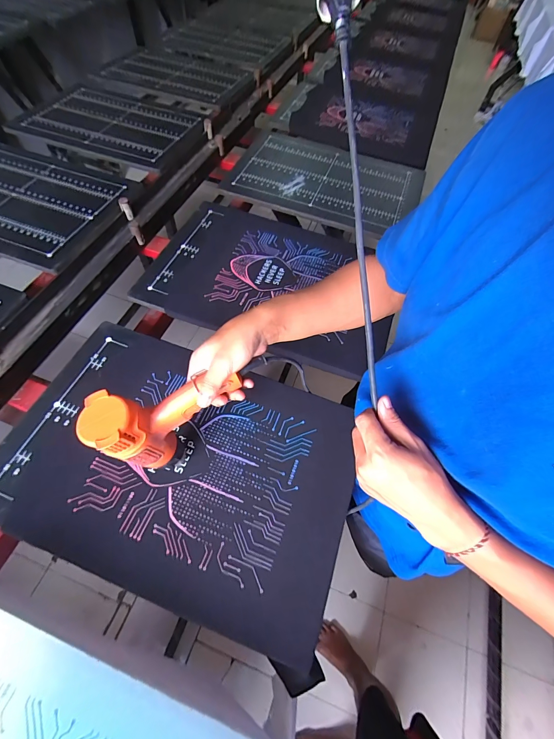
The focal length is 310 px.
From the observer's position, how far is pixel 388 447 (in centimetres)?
30.2

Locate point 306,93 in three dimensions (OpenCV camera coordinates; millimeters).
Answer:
(123, -1158, 1312)

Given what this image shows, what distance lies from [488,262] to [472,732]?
166.4 centimetres

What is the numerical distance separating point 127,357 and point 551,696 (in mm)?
1883

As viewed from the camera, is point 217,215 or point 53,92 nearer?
point 217,215

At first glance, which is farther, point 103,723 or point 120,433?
point 103,723

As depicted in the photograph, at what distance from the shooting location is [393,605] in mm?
1236

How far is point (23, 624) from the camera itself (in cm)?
42.5

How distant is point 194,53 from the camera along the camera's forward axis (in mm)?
1410

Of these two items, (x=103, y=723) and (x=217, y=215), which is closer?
(x=103, y=723)

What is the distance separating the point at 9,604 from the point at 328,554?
47.8 centimetres

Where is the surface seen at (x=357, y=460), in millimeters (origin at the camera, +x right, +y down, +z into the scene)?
(84, 95, 320)

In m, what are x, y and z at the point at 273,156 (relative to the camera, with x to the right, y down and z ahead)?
(-0.015, -0.735, 1.079)

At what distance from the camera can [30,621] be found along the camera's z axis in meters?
0.430

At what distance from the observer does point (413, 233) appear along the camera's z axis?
1.168 ft

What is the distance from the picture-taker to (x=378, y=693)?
0.716 m

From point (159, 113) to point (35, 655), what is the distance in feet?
5.224

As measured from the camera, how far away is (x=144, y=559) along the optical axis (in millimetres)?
466

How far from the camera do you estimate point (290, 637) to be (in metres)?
0.435

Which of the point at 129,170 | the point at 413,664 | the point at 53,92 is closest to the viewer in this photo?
the point at 129,170

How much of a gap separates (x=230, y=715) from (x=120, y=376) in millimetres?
548

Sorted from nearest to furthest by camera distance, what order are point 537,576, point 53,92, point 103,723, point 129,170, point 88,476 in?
point 537,576, point 103,723, point 88,476, point 129,170, point 53,92

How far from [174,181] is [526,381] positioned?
3.534ft
